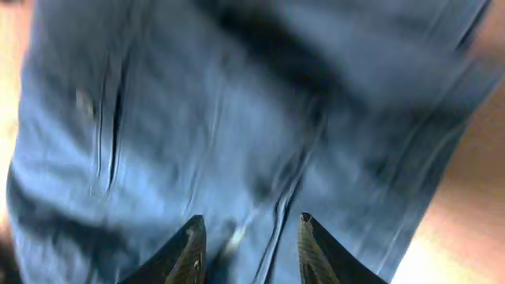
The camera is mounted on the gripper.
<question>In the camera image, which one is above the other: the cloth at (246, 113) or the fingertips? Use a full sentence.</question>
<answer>The cloth at (246, 113) appears above the fingertips in the camera image.</answer>
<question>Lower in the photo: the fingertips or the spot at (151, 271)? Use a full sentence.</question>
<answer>In the photo, the spot at (151, 271) appears lower than the fingertips.</answer>
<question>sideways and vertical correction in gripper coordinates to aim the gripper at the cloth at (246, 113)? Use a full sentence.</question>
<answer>The sideways and vertical offset from the gripper's axis to the cloth at (246, 113) is 0.3 cm left and 2.1 cm up.</answer>
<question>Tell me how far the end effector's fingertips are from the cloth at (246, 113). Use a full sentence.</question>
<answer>Measured from the fingertips, the cloth is 8.1 cm away.</answer>
